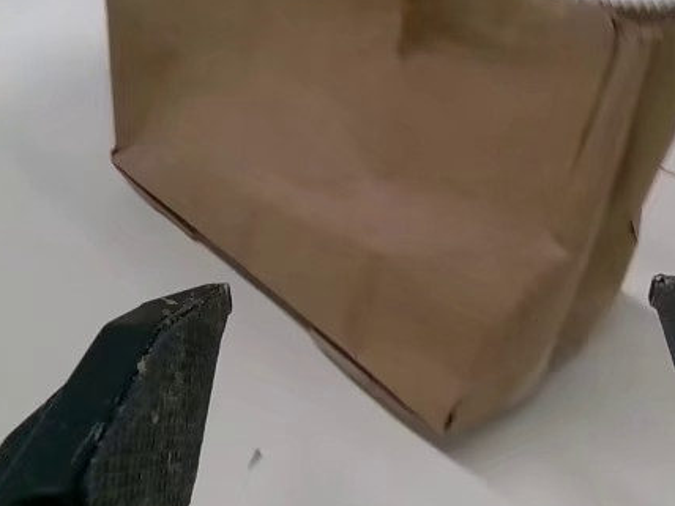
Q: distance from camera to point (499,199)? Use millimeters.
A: Point (499,199) is at a depth of 175 mm.
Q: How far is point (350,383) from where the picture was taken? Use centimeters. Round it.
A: The range from the camera to point (350,383) is 22 cm.
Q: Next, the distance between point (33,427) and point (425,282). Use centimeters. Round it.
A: The Euclidean distance from point (33,427) to point (425,282) measures 14 cm.
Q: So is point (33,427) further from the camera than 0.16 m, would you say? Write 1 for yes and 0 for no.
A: 0
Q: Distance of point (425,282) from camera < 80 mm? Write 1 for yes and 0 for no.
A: 0
